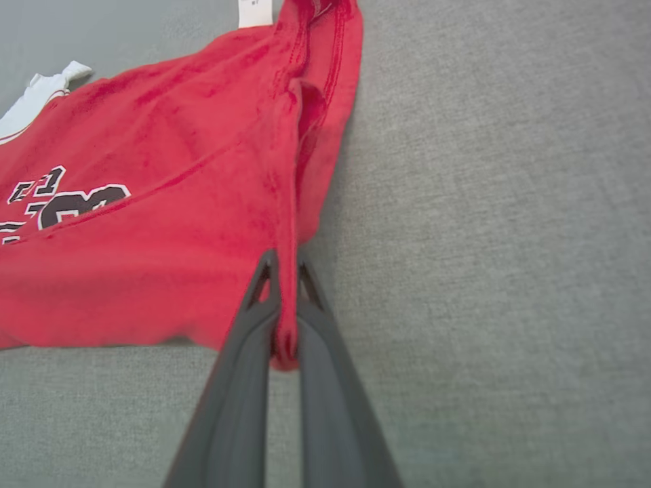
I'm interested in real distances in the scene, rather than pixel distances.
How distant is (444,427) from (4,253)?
26.3 cm

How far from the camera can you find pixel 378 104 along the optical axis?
6.63 inches

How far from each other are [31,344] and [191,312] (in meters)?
0.112

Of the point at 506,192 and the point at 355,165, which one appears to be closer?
the point at 506,192

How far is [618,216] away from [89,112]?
1.036 ft

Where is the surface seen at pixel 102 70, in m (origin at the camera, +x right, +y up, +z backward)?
(-0.216, 0.168, -0.291)

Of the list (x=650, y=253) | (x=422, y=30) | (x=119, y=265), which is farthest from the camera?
(x=422, y=30)

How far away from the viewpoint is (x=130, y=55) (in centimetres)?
28.5

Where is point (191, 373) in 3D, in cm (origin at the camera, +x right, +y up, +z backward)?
(-6.0, -5.8, -14.2)

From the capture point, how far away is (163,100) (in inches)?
7.79

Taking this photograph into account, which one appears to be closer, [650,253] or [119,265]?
[650,253]

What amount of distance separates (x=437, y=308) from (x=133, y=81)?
25.5 cm

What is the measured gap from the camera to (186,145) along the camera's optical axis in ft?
0.600

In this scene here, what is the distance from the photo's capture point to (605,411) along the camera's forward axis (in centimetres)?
10.5

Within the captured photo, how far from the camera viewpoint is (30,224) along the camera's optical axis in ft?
0.647

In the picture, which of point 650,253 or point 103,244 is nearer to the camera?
point 650,253

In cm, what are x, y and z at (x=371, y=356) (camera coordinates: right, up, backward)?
(1.7, -4.2, -12.8)

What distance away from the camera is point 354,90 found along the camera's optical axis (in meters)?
0.174

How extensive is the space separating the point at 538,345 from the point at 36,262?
244mm

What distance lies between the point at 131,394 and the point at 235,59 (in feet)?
0.648

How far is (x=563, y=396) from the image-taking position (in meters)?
0.109

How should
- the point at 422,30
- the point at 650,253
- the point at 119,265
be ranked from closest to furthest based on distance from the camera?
1. the point at 650,253
2. the point at 119,265
3. the point at 422,30

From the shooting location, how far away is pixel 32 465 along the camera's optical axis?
0.485 ft
